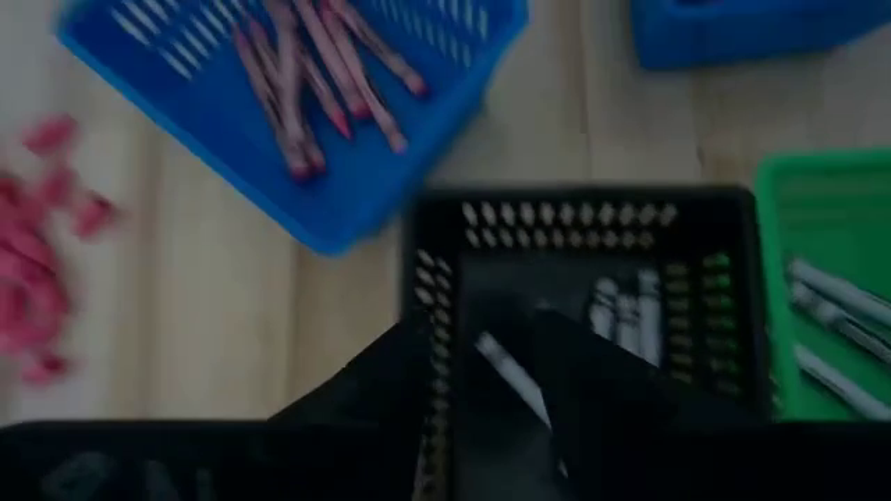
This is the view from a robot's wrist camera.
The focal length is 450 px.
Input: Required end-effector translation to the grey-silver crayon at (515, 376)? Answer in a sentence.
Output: Head 2 cm to the right, 5 cm down and 6 cm forward.
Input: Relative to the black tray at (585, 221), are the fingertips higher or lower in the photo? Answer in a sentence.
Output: The fingertips are lower in the photo.
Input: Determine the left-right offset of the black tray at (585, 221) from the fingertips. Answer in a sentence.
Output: That's 4 cm to the right.
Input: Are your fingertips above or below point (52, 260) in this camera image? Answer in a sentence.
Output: The fingertips appear below point (52, 260) in the camera image.
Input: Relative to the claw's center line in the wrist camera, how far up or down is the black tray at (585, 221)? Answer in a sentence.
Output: Shift 1 cm up to line up.
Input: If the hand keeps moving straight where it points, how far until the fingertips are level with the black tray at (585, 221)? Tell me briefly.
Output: About 6 cm, forward only.
